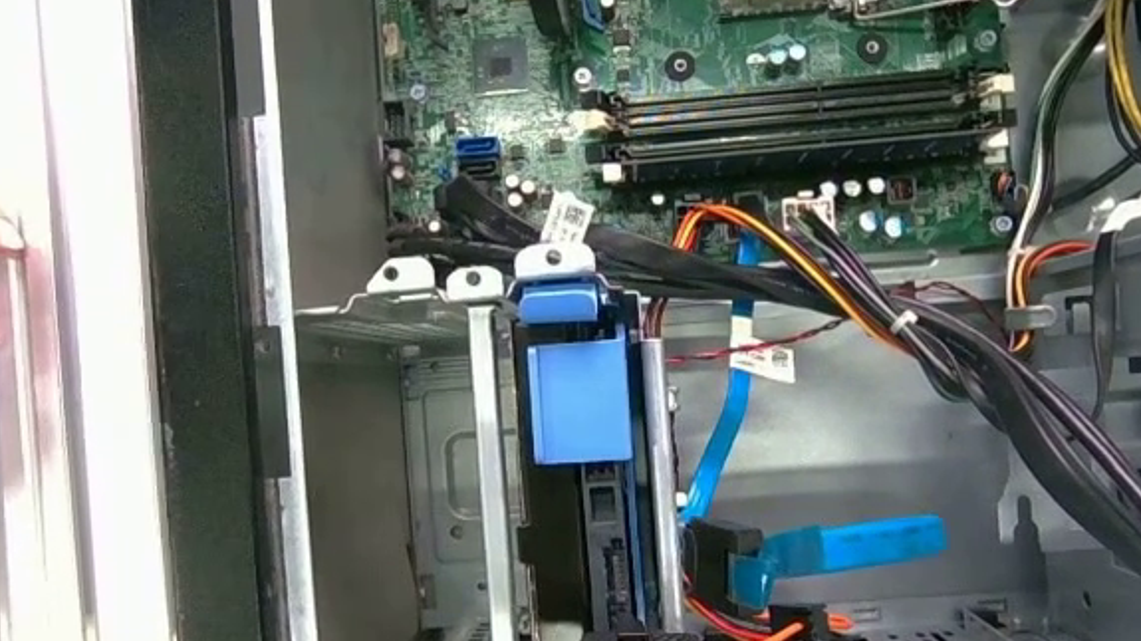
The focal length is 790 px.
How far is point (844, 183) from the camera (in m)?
0.301
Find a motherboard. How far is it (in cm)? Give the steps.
Pixel: (649, 50)
Opposite edges: (381, 68), (1005, 68)
Apparent size = 1005 - 381 = 624 px
Physical size ≈ 24.2 cm
Distance from the camera = focal length * physical size / apparent size = 790 * 24.2 / 624 = 30.6 cm
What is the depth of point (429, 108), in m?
0.314
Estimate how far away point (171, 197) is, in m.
0.159
